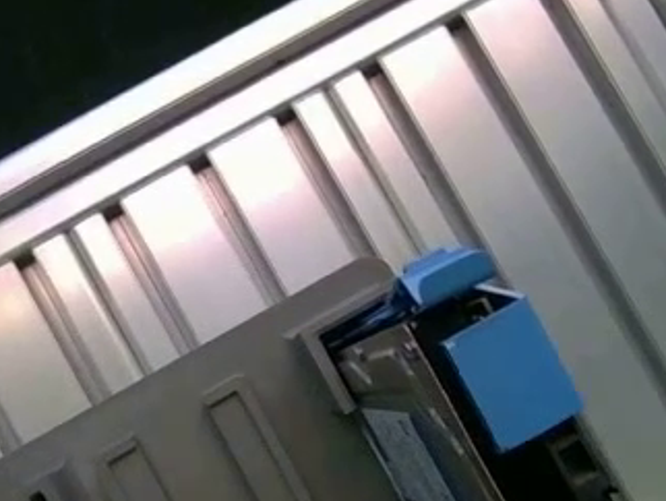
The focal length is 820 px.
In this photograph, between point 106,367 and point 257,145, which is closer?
point 106,367

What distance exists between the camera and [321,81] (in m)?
0.34

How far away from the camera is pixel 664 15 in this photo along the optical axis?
0.36 meters

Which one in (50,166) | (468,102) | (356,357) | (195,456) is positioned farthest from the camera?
(468,102)

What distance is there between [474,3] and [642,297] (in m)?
0.14

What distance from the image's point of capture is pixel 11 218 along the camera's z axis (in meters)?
0.32

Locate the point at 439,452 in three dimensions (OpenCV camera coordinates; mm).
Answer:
(26, 49, 196)

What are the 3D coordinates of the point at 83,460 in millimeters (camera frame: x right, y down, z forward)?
(-94, 79, 295)

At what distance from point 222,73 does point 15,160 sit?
89 mm

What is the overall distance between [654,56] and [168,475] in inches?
10.12

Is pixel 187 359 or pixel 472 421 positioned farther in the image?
pixel 187 359

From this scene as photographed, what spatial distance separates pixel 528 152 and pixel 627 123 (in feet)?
0.14

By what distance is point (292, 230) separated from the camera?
0.33m

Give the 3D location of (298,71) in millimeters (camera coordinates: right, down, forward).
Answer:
(-14, -71, 338)

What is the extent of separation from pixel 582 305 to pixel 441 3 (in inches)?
5.28

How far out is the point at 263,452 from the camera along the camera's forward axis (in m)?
0.30

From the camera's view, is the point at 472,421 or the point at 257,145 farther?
the point at 257,145

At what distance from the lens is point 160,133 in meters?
0.33

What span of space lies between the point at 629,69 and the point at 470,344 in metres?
0.23

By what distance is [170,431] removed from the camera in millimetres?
299

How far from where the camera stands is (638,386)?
13.04 inches

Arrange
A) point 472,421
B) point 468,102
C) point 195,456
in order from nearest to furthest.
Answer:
point 472,421 < point 195,456 < point 468,102

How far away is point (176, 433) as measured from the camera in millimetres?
299
